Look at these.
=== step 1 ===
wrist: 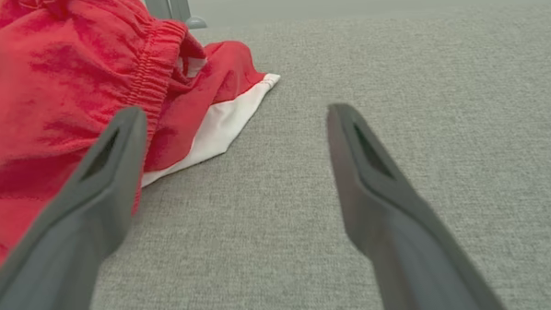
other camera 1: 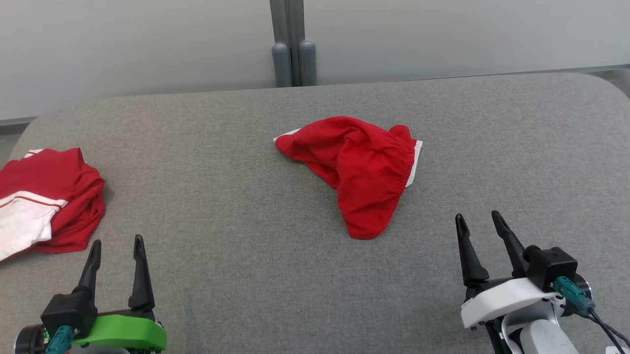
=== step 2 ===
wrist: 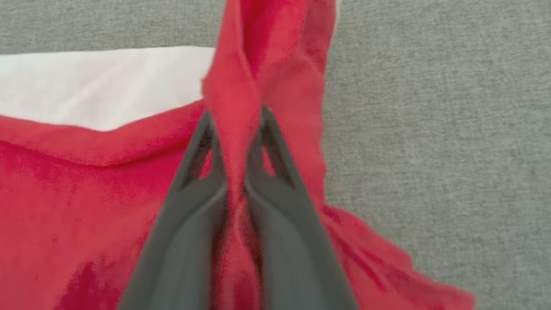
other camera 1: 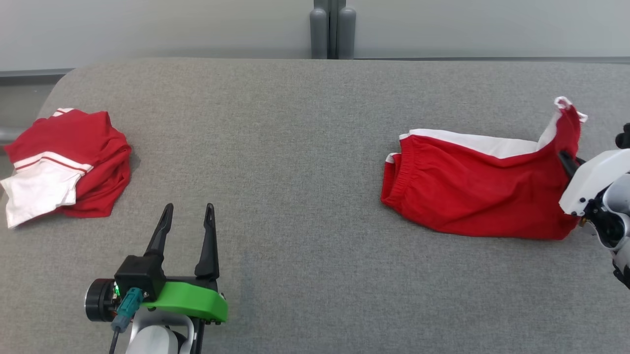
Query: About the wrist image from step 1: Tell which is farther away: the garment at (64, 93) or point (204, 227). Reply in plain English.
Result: Comparing how far the garment at (64, 93) and point (204, 227) are from the camera, the farther is point (204, 227).
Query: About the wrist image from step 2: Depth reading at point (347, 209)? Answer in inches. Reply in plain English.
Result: Point (347, 209) sits 6.5 inches from the camera.
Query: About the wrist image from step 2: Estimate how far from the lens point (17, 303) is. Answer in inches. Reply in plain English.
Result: Point (17, 303) lies at roughly 5.7 inches from the camera.
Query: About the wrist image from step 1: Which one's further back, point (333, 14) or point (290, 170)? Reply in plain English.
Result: Comparing point (333, 14) with point (290, 170), the object at greater depth is point (333, 14).
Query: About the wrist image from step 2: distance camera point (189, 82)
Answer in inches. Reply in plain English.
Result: The distance between the lens and point (189, 82) is 6.8 inches.
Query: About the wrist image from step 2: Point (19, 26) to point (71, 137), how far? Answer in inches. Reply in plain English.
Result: The distance separating point (19, 26) and point (71, 137) is roughly 3.3 inches.
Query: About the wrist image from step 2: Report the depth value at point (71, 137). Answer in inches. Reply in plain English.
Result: Relative to the camera, point (71, 137) sits at a depth of 6.4 inches.
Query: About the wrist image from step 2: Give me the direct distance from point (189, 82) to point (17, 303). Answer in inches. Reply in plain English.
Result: The distance from point (189, 82) to point (17, 303) is 3.7 inches.
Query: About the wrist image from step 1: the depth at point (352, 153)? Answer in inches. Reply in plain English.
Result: Point (352, 153) sits 3.8 inches from the camera.
